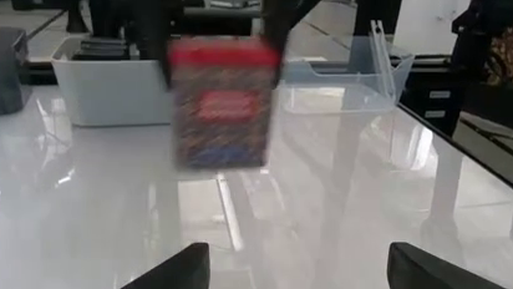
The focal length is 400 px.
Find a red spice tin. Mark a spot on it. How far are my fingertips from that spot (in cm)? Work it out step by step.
Where the fingertips would meet: at (301, 259), depth ≈ 11.0 cm
Red spice tin: at (223, 67), depth ≈ 24.1 cm
Ahead = object depth - fingertip depth = 24.1 - 11.0 = 13.1 cm
Right of the fingertips ≈ -3.4 cm
Down from the fingertips ≈ -9.1 cm
Total distance = √(ahead² + right² + down²) = √(13.1² + (-3.4)² + (-9.1)²) = 16.3 cm
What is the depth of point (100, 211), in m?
0.346
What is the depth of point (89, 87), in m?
0.456
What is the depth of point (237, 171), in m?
0.418
